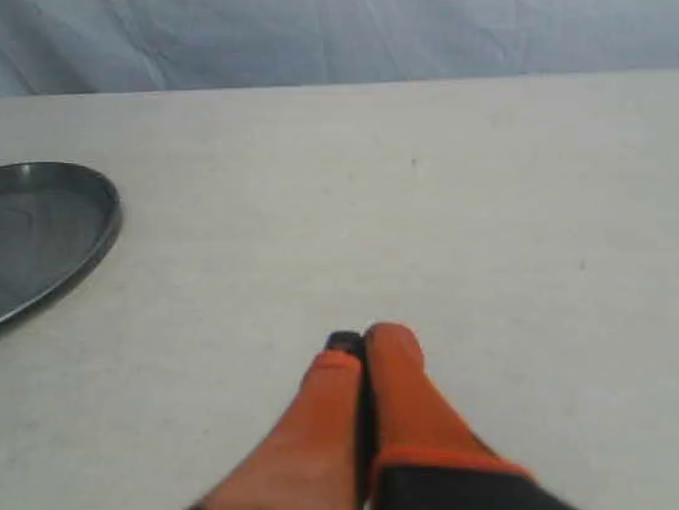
the depth at the spot at (411, 394)?
approximately 9.1 cm
What depth would a depth sensor at the camera report for the spot at (282, 401)?
approximately 34.5 cm
What's the distance to the spot at (663, 373) from the camera position?
approximately 33.6 cm
